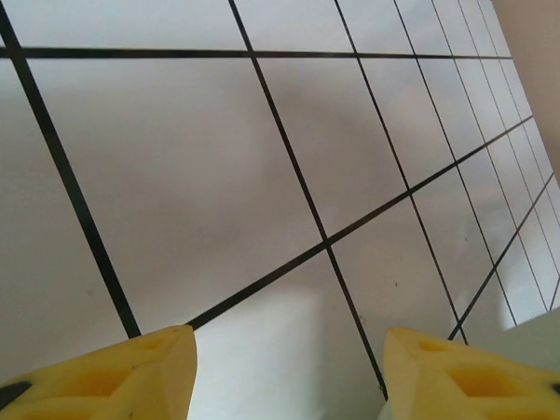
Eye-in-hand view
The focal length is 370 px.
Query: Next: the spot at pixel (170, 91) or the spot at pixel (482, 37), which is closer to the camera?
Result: spot at pixel (170, 91)
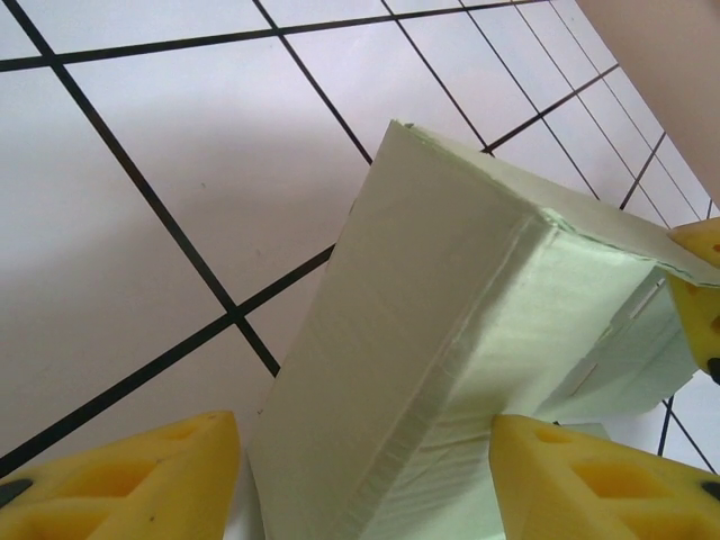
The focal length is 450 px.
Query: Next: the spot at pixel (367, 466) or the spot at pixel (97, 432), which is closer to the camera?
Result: spot at pixel (367, 466)
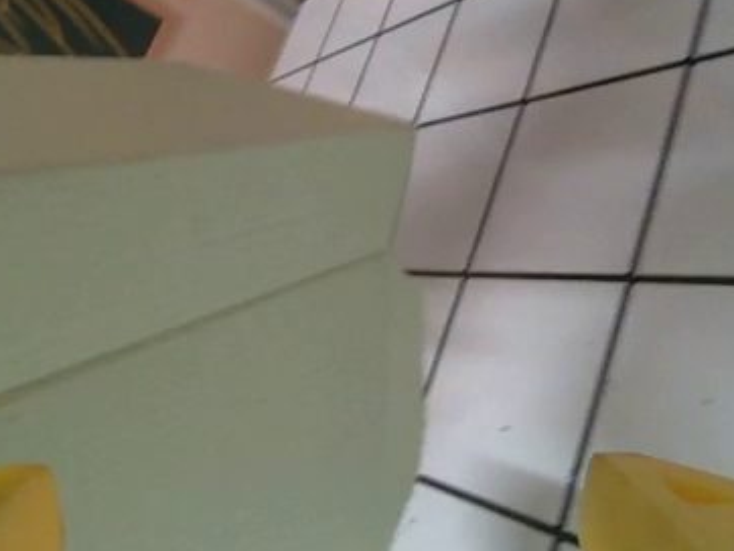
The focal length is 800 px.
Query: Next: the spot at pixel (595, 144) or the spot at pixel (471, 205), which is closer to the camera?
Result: spot at pixel (595, 144)
